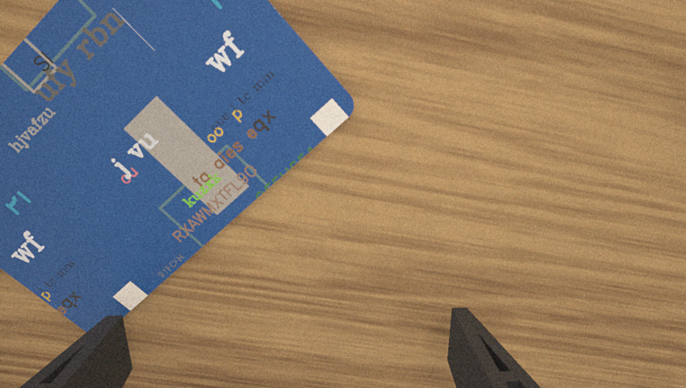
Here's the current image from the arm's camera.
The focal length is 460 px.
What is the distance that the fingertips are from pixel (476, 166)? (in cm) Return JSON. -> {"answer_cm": 6.0}
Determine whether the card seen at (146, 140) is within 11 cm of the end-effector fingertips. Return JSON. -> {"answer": true}
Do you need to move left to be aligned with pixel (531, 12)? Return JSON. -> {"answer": false}
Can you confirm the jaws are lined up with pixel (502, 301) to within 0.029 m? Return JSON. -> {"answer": false}
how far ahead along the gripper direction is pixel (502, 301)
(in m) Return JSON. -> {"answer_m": 0.006}
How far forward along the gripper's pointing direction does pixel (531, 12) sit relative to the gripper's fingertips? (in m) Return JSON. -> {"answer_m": 0.006}
